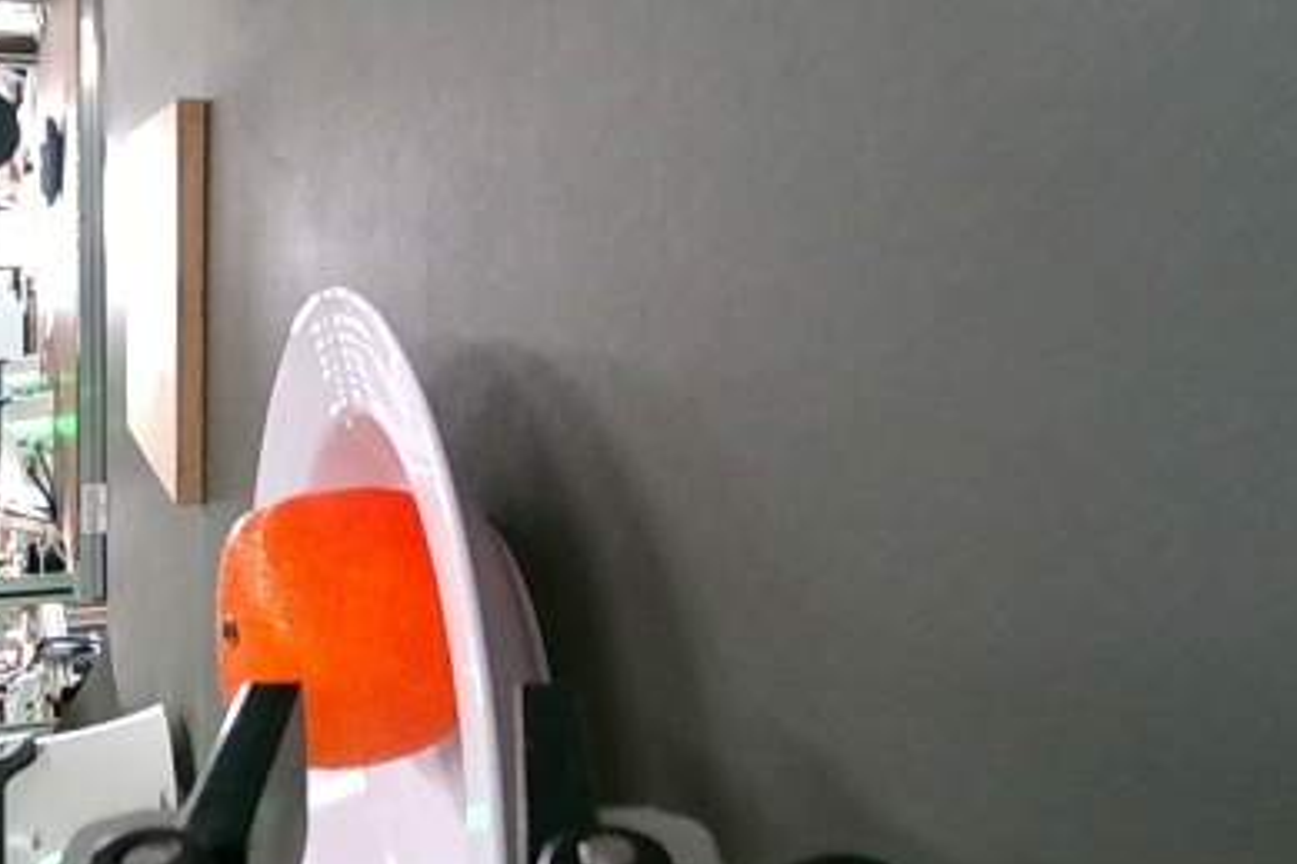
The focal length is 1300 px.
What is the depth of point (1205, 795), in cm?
12.8
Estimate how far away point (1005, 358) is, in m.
0.154
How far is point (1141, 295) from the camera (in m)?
0.135
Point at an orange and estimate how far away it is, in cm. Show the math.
Position in the image: (325, 582)
Opposite edges: (305, 494), (351, 767)
Size in pixels = √((351 − 305)² + (767 − 494)²) = 277 px
Physical size ≈ 6.3 cm
Distance from the camera = focal length × physical size ÷ size in pixels = 1300 × 6.3 ÷ 277 = 29.6 cm
